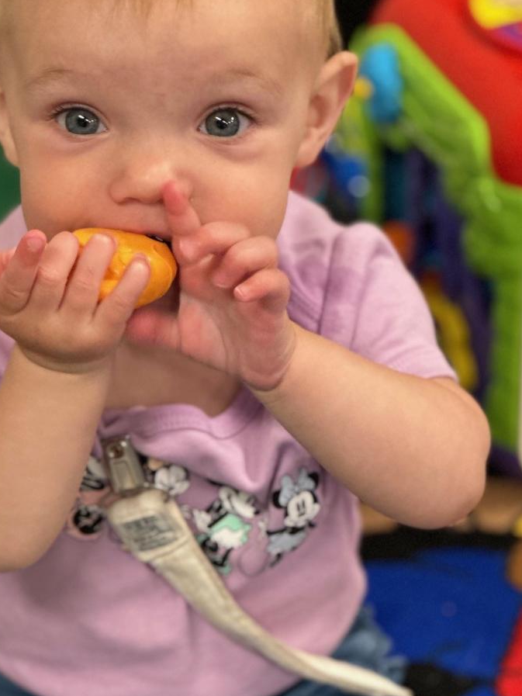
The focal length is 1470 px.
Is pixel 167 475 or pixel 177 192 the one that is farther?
pixel 167 475

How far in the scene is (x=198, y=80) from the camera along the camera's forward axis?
2.02 ft

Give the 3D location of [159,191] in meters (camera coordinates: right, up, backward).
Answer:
(-0.04, 0.07, -0.62)

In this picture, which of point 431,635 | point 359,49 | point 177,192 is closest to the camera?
point 177,192

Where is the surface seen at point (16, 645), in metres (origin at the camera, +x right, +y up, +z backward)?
(-0.13, -0.16, -0.79)

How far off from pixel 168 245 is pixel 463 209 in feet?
1.77

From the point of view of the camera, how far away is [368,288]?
2.51 feet

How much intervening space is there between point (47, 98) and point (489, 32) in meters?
0.59

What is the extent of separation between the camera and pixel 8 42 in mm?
648

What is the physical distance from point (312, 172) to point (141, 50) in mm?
854

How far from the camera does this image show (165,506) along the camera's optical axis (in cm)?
72

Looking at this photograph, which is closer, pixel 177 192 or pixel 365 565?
pixel 177 192

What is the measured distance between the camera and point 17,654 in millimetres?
787

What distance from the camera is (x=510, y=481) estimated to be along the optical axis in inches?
46.5

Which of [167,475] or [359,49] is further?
[359,49]

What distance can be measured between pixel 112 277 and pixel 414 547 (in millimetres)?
566

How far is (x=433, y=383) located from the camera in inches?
28.7

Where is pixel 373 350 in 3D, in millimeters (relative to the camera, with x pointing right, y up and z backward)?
(57, -1, -747)

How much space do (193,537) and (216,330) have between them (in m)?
0.14

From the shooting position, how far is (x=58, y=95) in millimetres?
626

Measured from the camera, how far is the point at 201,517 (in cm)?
75

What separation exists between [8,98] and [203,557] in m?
0.24

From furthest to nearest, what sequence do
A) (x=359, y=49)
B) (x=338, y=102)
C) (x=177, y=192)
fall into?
(x=359, y=49), (x=338, y=102), (x=177, y=192)
